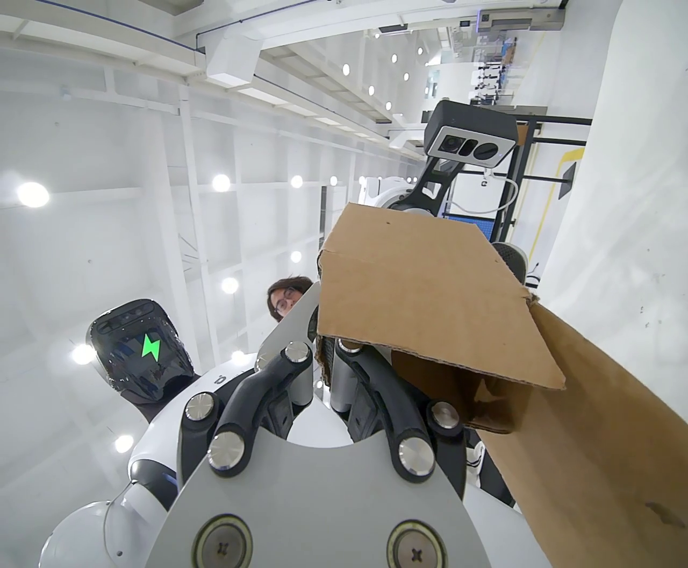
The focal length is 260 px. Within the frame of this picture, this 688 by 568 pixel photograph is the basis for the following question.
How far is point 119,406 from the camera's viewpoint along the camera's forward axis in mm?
3184

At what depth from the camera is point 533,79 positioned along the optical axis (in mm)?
3201

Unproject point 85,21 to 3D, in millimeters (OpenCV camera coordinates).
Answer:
(-2133, -2300, 1941)

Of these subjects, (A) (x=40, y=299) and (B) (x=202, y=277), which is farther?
(B) (x=202, y=277)

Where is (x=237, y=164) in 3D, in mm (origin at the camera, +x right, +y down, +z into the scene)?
(-1374, -1714, 3739)

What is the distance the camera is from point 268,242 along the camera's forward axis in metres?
4.423

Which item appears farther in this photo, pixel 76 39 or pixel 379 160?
pixel 379 160

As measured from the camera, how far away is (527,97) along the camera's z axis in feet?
11.083

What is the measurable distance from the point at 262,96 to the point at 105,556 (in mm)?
4330

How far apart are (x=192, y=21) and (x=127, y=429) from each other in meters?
5.041

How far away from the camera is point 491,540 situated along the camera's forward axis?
0.977 ft

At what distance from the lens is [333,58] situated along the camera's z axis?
3.779m

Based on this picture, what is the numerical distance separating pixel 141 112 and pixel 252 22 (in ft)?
5.126

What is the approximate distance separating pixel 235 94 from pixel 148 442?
165.34 inches

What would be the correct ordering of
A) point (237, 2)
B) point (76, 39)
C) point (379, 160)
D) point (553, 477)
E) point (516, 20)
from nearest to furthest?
point (553, 477) < point (76, 39) < point (237, 2) < point (516, 20) < point (379, 160)

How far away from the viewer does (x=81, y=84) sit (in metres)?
2.348

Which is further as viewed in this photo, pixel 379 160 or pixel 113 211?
pixel 379 160

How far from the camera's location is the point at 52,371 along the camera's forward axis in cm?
264.4

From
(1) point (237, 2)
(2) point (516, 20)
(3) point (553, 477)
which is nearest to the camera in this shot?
(3) point (553, 477)

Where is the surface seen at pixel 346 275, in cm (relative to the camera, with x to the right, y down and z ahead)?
(0.5, -0.2, 9.2)

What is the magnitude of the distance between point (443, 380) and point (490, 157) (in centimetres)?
18.6

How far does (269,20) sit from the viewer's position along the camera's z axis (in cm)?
244.5

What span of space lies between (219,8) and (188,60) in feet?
2.077
